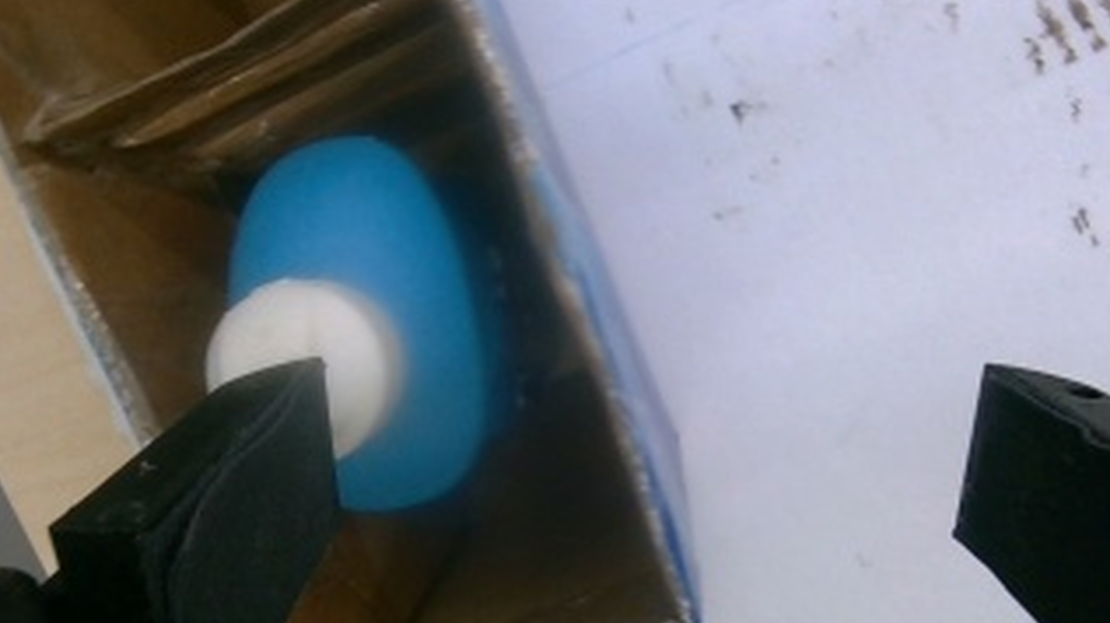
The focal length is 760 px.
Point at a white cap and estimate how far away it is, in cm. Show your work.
Position in the image: (299, 320)
Endpoints: (231, 310), (393, 400)
Span in the image = sqrt((393 - 231)^2 + (400 - 310)^2) = 185 px
Physical span: about 3.1 cm
Depth = focal length * physical span / span in the image = 760 * 3.1 / 185 = 12.7 cm
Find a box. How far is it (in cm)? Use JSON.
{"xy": [145, 124], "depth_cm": 18.6}
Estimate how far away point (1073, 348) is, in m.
0.311
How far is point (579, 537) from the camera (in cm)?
26.1
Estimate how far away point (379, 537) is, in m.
0.241
